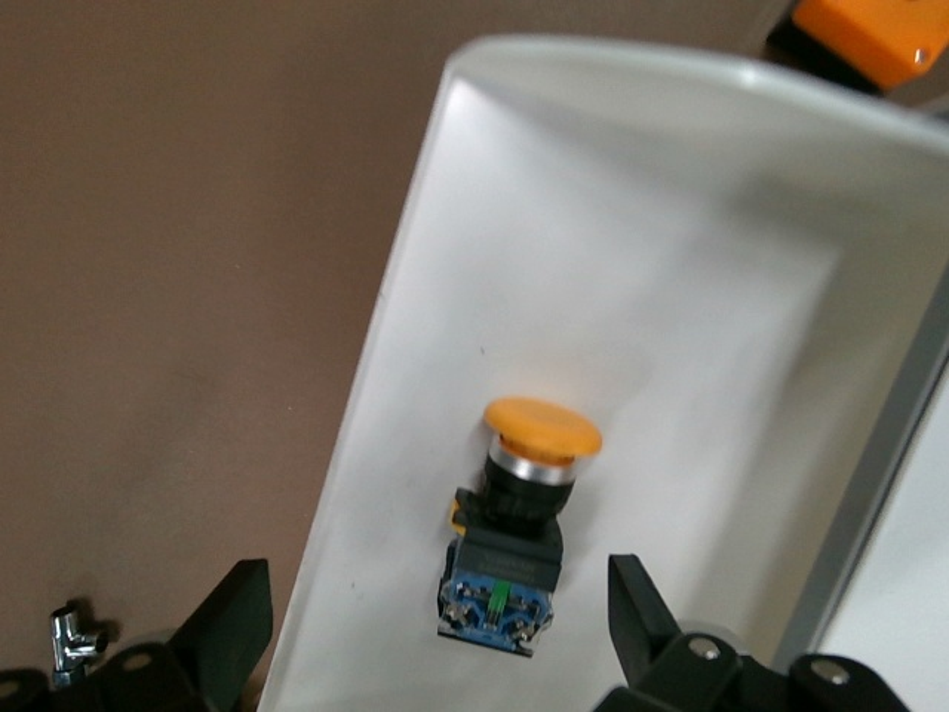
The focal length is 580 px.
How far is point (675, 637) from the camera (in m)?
0.112
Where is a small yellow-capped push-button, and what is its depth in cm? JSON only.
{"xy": [549, 433], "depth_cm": 19.1}
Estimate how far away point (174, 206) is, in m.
0.403
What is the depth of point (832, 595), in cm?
14.5
